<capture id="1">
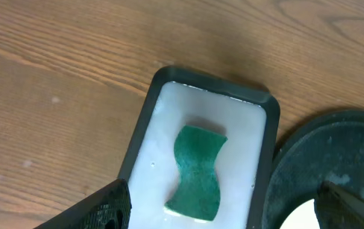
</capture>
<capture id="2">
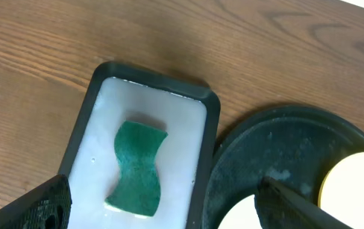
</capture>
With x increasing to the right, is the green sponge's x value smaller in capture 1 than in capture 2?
No.
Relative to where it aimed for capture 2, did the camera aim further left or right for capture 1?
Left.
